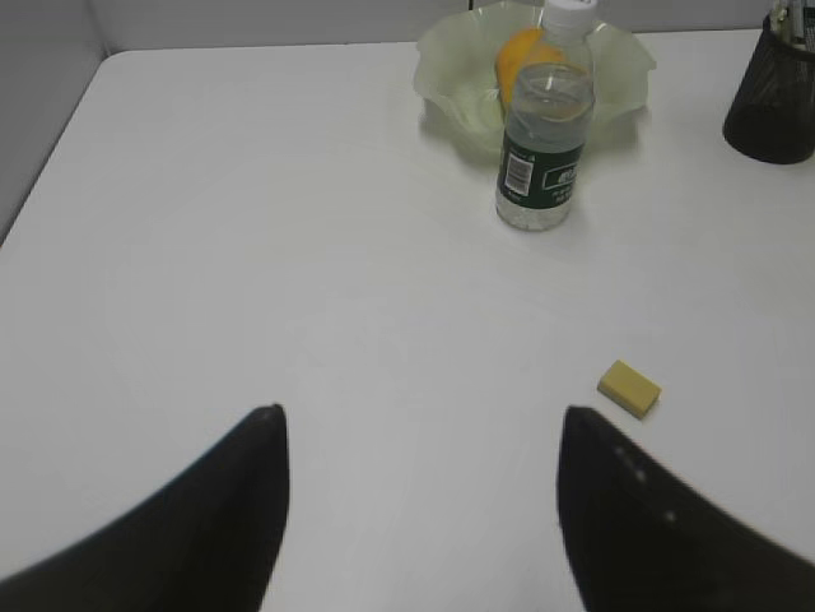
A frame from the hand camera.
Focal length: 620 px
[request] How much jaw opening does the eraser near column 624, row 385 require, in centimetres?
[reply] 2.2 cm
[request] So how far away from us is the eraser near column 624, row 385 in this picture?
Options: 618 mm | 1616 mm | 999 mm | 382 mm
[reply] 382 mm
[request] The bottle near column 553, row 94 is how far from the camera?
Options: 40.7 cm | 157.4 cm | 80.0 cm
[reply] 40.7 cm
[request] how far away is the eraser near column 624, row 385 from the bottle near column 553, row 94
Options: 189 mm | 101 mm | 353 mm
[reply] 189 mm
